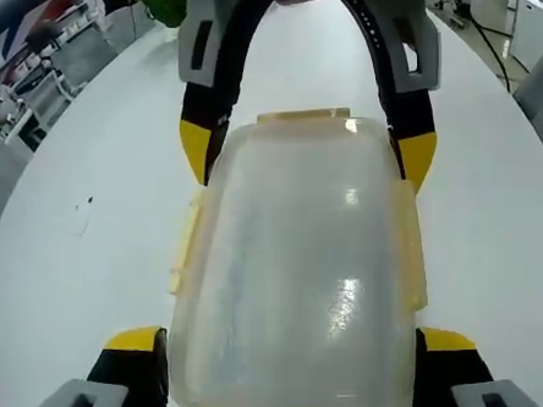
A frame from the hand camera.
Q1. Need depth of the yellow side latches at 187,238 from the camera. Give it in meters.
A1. About 0.149 m.

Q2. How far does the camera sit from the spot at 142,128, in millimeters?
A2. About 361 mm.

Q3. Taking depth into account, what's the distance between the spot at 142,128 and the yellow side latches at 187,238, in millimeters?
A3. About 296 mm.

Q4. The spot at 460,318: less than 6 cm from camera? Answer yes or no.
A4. No.

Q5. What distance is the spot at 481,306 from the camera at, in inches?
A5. About 4.9 in.

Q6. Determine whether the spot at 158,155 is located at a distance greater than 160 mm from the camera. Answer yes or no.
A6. Yes.

